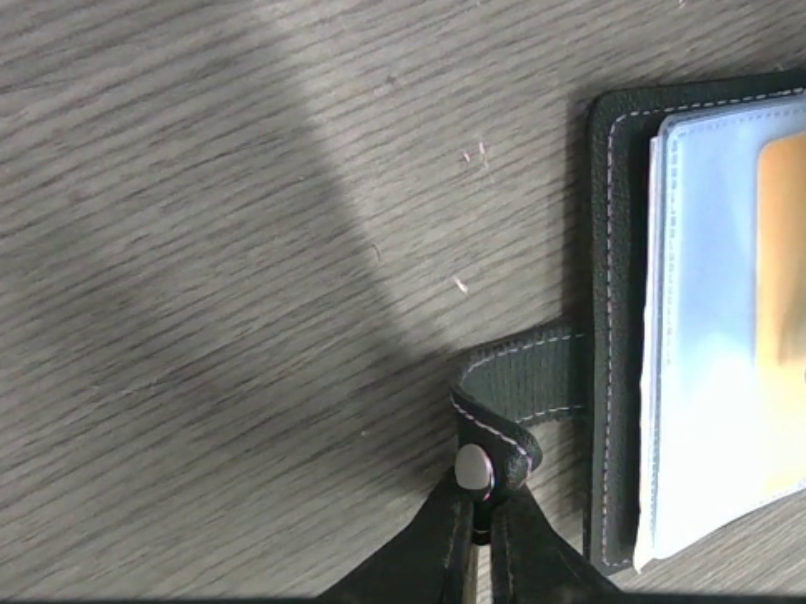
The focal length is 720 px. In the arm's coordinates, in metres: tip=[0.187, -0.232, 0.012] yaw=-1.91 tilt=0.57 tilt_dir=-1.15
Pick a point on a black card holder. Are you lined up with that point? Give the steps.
Black card holder: pixel (630, 110)
Going straight down, the gripper lands at: (470, 476)
Error right in the image ≈ 0.028 m
Error up in the image ≈ 0.072 m
Image right, in the arm's axes = (cos(yaw), sin(yaw)) = (cos(-1.91), sin(-1.91)) = (-0.333, -0.943)
Image up, in the arm's axes = (-sin(yaw), cos(yaw)) = (0.943, -0.333)
Move = error right × image right + error up × image up = 0.028 × (-0.333, -0.943) + 0.072 × (0.943, -0.333) = (0.059, -0.050) m
Goal = tip + move = (0.187, -0.232) + (0.059, -0.050) = (0.246, -0.282) m
Distance to move = √(0.059² + (-0.050)²) = 0.077 m
Lined up (within 0.02 m)? 0.077 ≥ 0.02, so no
